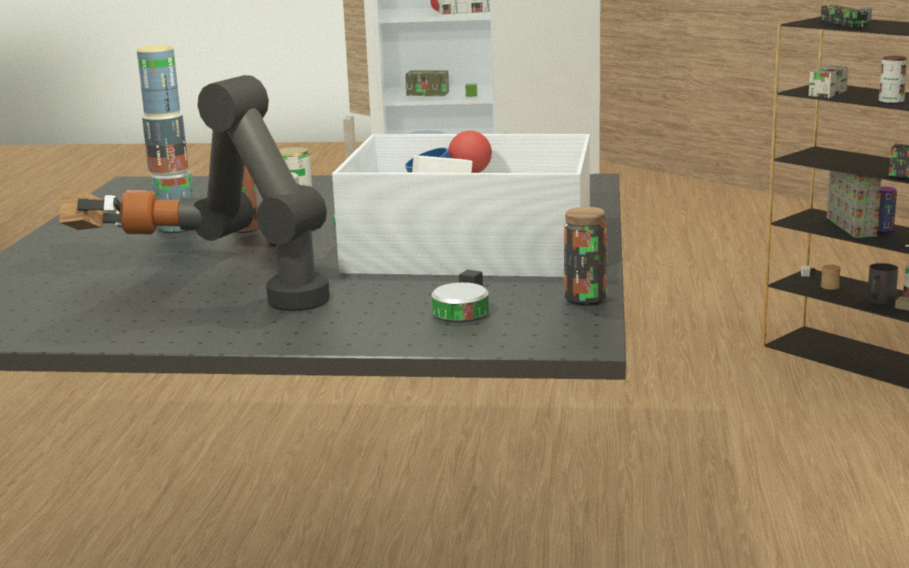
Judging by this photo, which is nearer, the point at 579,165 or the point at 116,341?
the point at 116,341

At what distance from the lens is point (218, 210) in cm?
208.0

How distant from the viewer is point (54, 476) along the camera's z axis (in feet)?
10.411

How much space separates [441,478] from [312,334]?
137.1 centimetres

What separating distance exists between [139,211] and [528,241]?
2.166 feet

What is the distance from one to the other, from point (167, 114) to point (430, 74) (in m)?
1.677

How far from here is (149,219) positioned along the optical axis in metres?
2.099

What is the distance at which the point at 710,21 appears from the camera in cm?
556.8

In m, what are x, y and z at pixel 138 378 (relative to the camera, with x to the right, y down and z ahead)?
(-0.960, 0.288, 3.768)

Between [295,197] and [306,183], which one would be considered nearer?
[295,197]

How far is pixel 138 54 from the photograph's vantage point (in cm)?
223.4

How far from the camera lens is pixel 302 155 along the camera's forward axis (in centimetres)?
238.2

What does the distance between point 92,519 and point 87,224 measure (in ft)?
3.611

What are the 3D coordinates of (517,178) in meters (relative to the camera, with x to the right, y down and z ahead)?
(0.100, -0.167, 1.963)

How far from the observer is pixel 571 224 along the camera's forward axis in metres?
1.839

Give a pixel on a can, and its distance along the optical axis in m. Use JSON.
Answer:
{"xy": [460, 302], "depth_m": 1.810}

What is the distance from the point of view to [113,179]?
274.4 cm

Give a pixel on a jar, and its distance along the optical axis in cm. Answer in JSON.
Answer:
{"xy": [585, 255], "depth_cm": 184.1}

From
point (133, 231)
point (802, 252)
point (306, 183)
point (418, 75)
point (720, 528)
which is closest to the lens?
point (133, 231)
